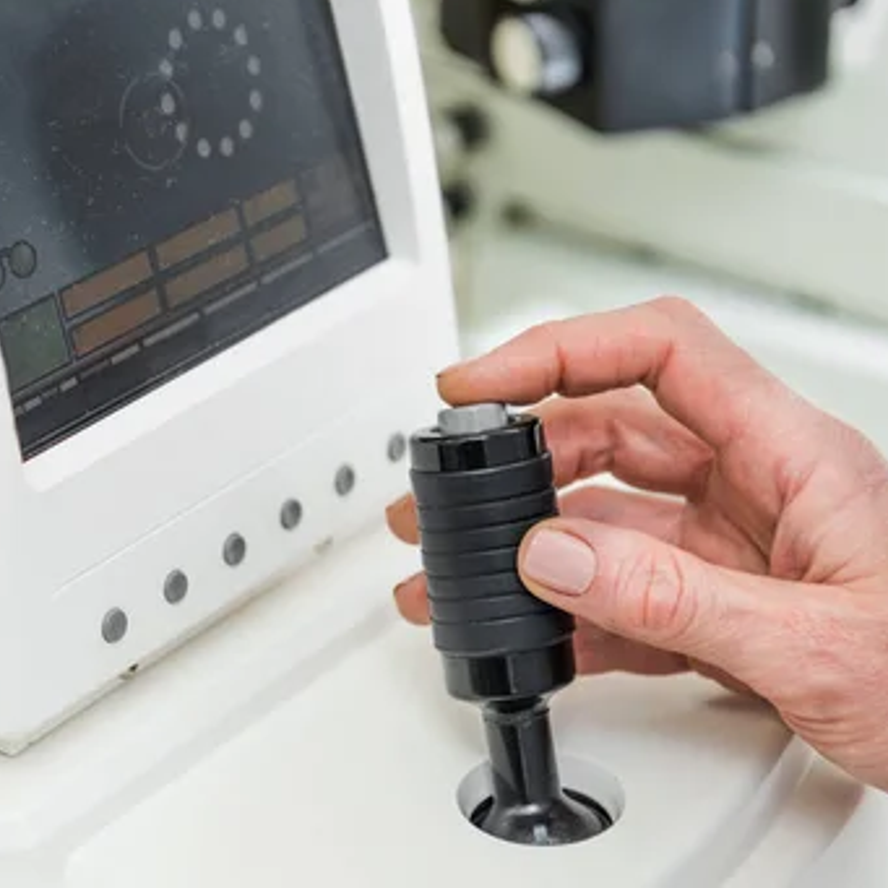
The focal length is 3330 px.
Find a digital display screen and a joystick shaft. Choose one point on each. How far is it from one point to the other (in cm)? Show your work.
Digital display screen: at (152, 152), depth ≈ 78.4 cm
Joystick shaft: at (501, 613), depth ≈ 74.4 cm
Offset across the image ≈ 13.2 cm
Depth offset = 78.4 - 74.4 = 4.0 cm
Straight-line distance = √(offset across the image² + depth offset²) = √(13.2² + 4.0²) = 13.8 cm
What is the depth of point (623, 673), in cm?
81.7
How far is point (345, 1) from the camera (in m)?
0.82
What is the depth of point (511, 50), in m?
1.06
